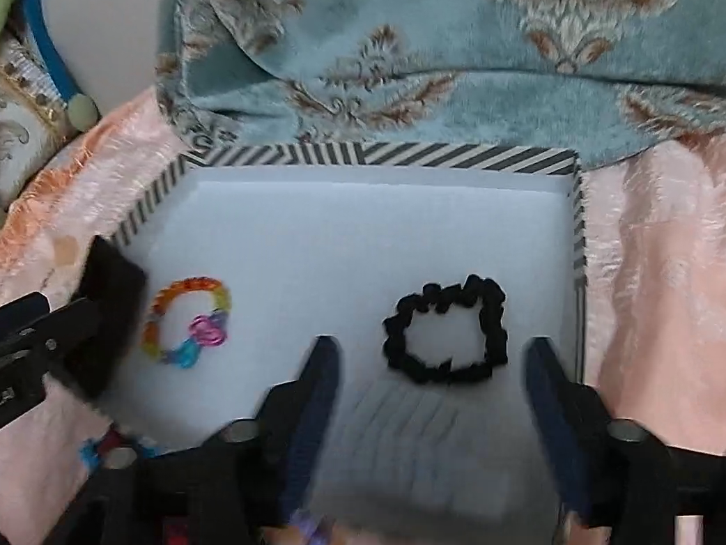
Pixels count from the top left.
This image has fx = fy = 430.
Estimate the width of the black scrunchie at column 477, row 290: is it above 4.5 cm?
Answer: yes
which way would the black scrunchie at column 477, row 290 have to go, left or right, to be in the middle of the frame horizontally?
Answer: left
